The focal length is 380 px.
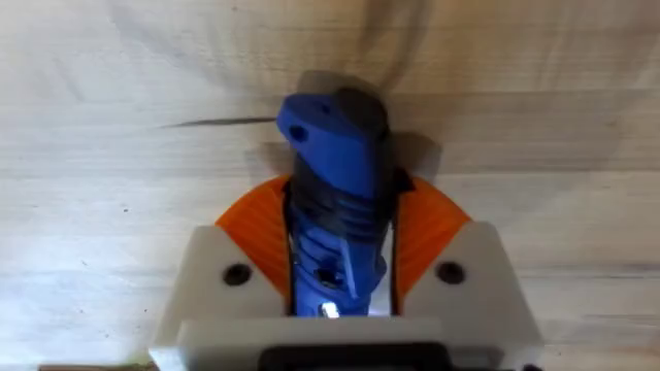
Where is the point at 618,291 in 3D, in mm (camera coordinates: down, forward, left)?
(78, 264, -199)

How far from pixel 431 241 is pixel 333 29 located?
0.084 meters

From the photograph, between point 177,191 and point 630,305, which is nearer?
point 177,191

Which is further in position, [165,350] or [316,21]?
[316,21]

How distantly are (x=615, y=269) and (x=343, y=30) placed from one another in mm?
237

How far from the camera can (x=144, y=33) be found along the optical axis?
139mm

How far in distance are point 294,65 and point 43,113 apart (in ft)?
0.361

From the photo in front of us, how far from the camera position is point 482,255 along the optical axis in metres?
0.122

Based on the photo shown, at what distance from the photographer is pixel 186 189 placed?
189 millimetres

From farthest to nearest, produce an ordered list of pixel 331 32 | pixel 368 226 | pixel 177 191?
pixel 177 191, pixel 368 226, pixel 331 32

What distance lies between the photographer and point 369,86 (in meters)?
0.151

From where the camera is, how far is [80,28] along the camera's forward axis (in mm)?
138

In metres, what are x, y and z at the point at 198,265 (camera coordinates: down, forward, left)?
(0.027, 0.119, 0.043)

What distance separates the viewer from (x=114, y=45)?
5.59 inches

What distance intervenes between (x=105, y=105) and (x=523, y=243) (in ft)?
0.748

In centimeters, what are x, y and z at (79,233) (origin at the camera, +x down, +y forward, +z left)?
(3.0, 21.0, 14.2)

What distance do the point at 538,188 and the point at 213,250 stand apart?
0.523ft

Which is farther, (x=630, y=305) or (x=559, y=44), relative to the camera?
(x=630, y=305)

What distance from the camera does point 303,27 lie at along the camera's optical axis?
13.7cm

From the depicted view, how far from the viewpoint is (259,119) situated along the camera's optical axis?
0.534 ft

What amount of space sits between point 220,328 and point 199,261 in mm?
31

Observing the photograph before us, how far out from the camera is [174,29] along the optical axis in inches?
5.43

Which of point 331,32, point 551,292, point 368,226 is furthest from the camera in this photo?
point 551,292
